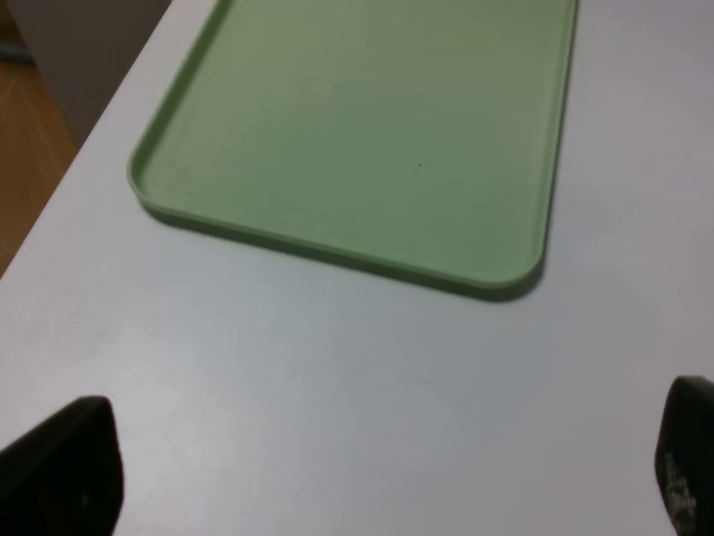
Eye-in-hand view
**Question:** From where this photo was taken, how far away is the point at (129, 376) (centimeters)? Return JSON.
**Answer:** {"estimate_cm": 37.3}

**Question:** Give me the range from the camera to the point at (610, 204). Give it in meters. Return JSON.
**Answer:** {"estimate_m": 0.454}

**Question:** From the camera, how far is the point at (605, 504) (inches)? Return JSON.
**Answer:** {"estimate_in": 13.8}

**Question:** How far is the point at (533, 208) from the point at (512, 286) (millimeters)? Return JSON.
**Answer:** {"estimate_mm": 62}

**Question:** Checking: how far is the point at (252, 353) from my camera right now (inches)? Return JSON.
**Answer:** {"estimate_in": 15.1}

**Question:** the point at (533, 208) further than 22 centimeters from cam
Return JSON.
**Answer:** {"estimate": true}

